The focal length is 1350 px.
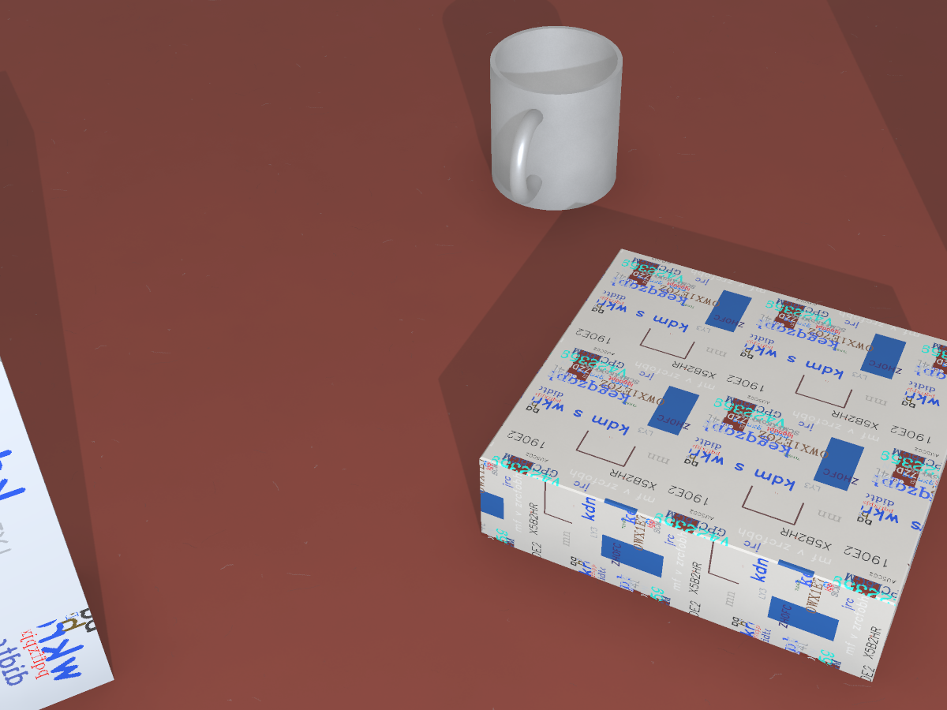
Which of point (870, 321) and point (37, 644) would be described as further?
point (870, 321)

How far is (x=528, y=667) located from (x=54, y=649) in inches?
8.00

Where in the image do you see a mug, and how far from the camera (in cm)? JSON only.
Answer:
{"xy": [555, 121], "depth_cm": 80.1}

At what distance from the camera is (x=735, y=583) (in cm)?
58.8

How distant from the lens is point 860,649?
0.578 meters

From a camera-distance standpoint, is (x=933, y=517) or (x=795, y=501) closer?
(x=795, y=501)

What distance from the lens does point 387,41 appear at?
3.289 feet

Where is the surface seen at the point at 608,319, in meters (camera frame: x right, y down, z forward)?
(0.068, -0.018, 0.684)

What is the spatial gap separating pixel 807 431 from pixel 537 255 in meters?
0.241

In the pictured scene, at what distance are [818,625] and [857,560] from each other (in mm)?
35

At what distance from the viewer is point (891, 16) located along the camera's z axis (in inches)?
39.89

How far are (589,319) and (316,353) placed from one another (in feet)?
0.531

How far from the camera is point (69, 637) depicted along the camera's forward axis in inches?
22.33

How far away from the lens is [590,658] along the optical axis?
0.601 m

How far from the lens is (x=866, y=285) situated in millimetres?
785

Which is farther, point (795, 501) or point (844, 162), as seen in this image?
point (844, 162)

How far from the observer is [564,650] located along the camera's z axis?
0.604 metres

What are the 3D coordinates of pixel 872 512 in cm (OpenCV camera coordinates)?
(17.3, 6.8, 58.7)
